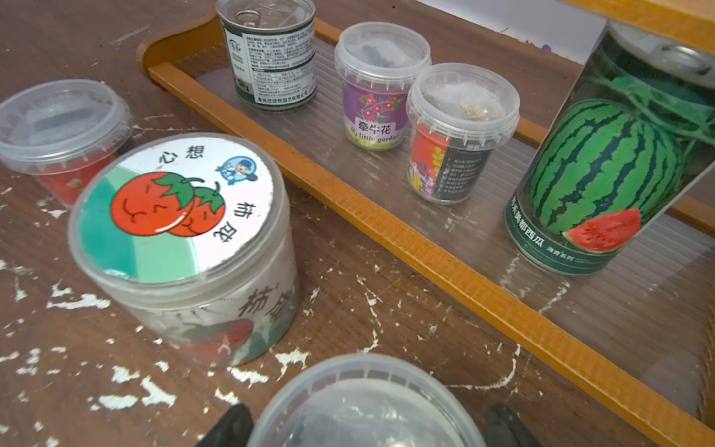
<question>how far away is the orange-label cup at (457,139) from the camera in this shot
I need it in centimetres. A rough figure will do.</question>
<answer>20 centimetres</answer>
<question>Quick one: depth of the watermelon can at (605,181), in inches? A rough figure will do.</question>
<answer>6 inches</answer>
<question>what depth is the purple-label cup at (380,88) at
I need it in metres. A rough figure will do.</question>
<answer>0.23 metres</answer>
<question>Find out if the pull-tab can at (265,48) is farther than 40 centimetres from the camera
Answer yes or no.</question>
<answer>no</answer>
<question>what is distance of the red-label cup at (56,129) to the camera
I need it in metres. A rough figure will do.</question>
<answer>0.20 metres</answer>
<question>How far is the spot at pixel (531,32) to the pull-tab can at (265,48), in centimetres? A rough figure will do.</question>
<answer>37 centimetres</answer>
